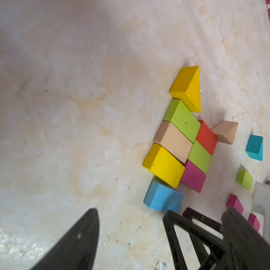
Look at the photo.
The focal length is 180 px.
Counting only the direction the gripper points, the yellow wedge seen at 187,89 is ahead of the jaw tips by 5.8 inches.
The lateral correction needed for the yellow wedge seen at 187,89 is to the right.
